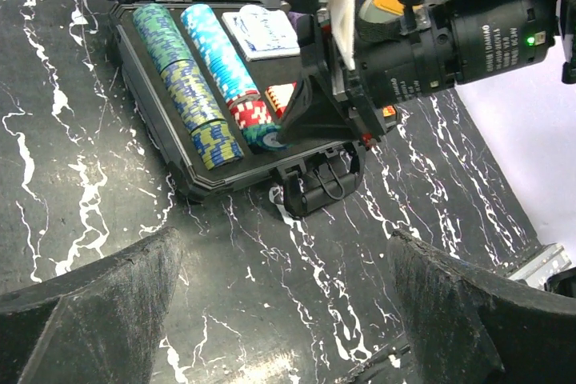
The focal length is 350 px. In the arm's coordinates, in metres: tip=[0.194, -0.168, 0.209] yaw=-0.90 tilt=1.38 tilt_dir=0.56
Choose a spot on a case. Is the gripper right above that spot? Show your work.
Case: pixel (319, 178)
Going straight down, the gripper lands at: (175, 304)
Gap right in the picture ≈ 0.136 m
Gap up in the picture ≈ 0.151 m
Picture right, in the arm's axes = (cos(yaw), sin(yaw)) = (cos(-0.90), sin(-0.90)) = (0.622, -0.783)
Picture up, in the arm's axes = (-sin(yaw), cos(yaw)) = (0.783, 0.622)
Move = gap right · picture right + gap up · picture up = 0.136 · (0.622, -0.783) + 0.151 · (0.783, 0.622) = (0.203, -0.013) m
Goal = tip + move = (0.194, -0.168) + (0.203, -0.013) = (0.397, -0.181) m
Length of the move = √(0.203² + (-0.013)²) = 0.203 m
Lined up (within 0.02 m)? 0.203 ≥ 0.02, so no
